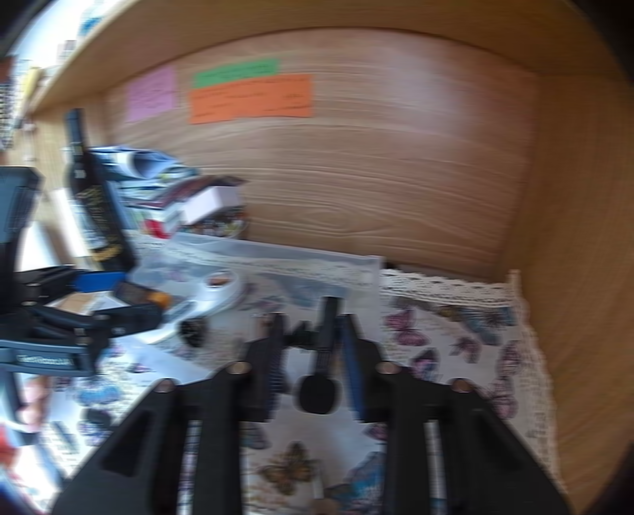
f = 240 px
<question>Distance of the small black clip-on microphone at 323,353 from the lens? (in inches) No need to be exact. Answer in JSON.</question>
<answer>{"result_in": 4}</answer>
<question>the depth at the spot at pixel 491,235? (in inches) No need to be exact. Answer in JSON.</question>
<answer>{"result_in": 12}</answer>
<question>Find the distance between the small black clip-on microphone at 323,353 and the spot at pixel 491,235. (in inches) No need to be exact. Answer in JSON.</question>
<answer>{"result_in": 13}</answer>
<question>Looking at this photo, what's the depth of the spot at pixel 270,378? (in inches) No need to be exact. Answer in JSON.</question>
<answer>{"result_in": 3}</answer>
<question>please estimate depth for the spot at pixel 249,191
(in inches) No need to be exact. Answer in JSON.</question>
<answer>{"result_in": 15}</answer>
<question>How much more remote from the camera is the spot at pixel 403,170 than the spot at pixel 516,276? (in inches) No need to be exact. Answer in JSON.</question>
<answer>{"result_in": 3}</answer>
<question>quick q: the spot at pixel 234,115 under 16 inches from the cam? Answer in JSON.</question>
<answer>{"result": true}</answer>
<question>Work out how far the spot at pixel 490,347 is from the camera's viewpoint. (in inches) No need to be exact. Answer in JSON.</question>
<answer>{"result_in": 9}</answer>
